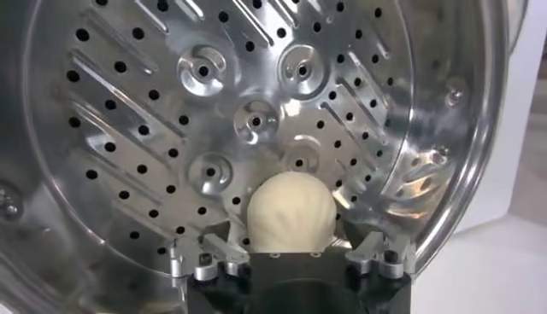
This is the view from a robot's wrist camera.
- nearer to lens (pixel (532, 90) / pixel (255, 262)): Pixel (255, 262)
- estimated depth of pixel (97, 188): 0.193m
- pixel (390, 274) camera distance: 0.147m
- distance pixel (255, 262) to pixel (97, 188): 0.123m
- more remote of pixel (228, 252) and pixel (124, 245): Pixel (124, 245)
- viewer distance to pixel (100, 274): 0.185m
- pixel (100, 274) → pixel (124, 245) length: 0.026m
